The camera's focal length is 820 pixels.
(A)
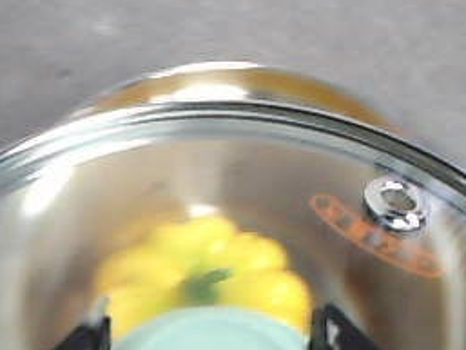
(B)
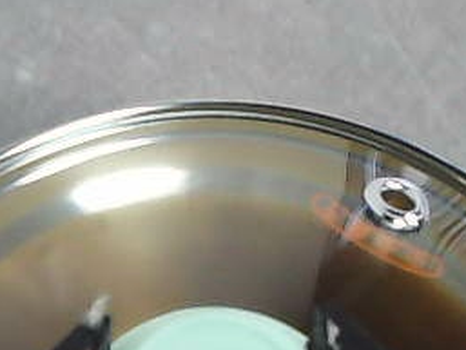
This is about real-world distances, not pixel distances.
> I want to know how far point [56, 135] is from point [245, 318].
Estimated: 7.7 cm.
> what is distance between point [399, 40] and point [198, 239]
That's roughly 25.2 cm.
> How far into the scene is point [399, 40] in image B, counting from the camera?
Maybe 39.4 cm.
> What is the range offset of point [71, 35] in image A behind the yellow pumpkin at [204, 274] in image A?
Close to 30.5 cm.
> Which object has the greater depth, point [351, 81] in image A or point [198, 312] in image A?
Point [351, 81] in image A, I'd say.
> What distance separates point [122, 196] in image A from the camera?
It's 16.8 cm away.
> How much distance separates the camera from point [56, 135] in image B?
Approximately 17.0 cm.
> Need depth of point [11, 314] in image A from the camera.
Roughly 15.3 cm from the viewpoint.
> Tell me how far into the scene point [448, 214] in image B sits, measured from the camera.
16.6 cm.
